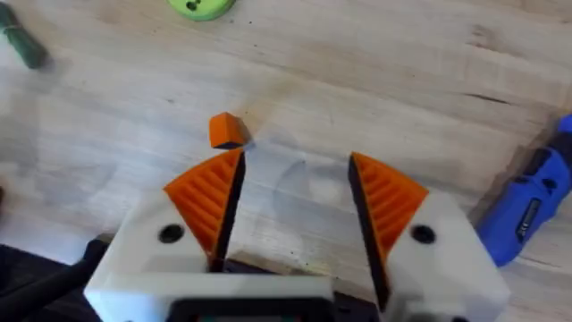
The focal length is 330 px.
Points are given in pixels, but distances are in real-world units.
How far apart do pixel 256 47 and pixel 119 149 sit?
21.7 centimetres

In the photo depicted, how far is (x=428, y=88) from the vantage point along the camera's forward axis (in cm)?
40.0

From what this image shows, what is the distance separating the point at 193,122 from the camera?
41.1 cm

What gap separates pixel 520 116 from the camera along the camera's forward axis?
15.48 inches

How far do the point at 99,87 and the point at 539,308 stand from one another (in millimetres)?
599

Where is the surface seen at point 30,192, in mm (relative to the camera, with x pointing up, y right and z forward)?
(-47, -332, 419)

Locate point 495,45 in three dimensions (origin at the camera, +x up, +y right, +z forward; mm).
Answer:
(136, 251, 399)

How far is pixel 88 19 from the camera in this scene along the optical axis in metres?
0.422

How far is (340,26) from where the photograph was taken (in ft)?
1.339

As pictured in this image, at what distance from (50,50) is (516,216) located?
593 mm

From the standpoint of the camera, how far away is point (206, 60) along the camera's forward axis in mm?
414

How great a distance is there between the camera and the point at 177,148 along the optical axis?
0.411 m

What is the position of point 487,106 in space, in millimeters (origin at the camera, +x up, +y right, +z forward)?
(60, 239, 396)

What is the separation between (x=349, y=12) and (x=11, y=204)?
49.5 centimetres

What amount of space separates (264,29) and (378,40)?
142mm

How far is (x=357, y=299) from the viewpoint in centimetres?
39.2

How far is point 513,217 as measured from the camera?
0.350 metres

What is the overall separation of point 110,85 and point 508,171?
1.655ft
